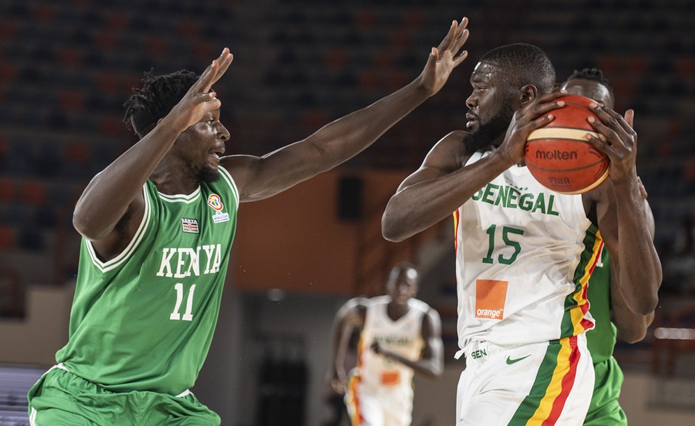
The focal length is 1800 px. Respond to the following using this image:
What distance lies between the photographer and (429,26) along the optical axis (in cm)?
3153

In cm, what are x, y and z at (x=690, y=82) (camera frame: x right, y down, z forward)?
(533, -204, 2795)

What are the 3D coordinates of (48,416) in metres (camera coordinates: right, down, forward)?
(-0.97, 0.66, 5.85)

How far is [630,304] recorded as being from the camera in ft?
19.5

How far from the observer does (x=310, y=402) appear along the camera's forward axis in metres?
23.5

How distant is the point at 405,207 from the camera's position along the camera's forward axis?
19.1 feet

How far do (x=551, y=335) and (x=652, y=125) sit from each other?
2152 centimetres

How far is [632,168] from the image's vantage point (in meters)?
5.42

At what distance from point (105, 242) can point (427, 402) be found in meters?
14.1

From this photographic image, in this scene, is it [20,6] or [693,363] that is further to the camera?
[20,6]

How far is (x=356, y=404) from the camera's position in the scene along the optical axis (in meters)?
15.7

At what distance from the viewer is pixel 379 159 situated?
79.2 feet

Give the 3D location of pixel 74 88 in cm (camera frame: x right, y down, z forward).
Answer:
(-446, -204, 2937)

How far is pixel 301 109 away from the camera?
96.1ft

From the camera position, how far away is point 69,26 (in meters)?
31.1

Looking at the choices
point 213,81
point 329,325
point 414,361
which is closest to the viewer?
point 213,81

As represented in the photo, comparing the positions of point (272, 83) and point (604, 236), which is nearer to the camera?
point (604, 236)

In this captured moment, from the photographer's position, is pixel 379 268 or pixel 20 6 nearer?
pixel 379 268

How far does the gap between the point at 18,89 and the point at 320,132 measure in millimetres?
21901

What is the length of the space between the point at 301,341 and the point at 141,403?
1839cm

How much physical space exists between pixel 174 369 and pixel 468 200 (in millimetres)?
1187

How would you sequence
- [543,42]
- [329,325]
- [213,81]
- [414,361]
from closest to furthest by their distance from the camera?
1. [213,81]
2. [414,361]
3. [329,325]
4. [543,42]

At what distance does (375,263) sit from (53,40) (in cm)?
1029
